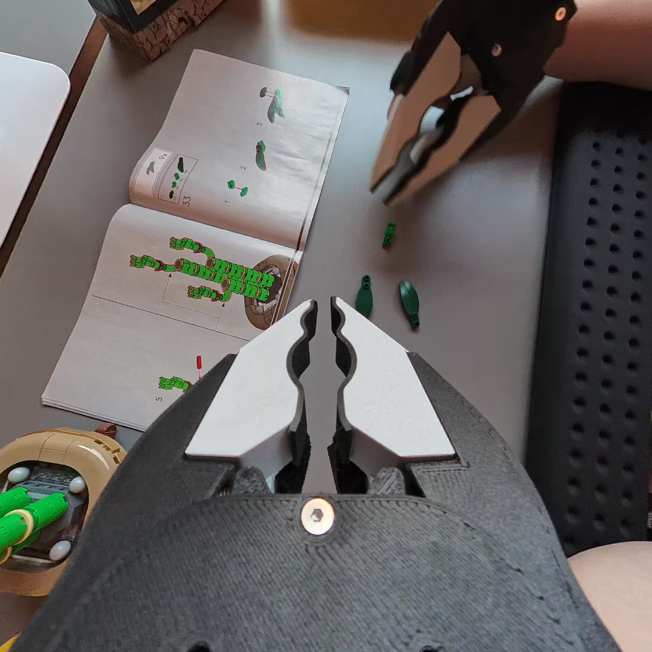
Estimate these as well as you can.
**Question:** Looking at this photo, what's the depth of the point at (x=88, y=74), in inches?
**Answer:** Roughly 11.4 in.

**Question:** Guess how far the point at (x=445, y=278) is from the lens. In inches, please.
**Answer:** It's about 10.6 in away.

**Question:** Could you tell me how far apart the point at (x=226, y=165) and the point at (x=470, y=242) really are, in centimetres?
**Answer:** That's roughly 25.8 cm.

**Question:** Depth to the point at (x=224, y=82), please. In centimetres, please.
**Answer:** Approximately 29.3 cm.

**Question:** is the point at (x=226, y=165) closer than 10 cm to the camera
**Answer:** no

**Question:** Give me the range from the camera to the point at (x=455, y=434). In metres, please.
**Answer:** Around 0.068 m.

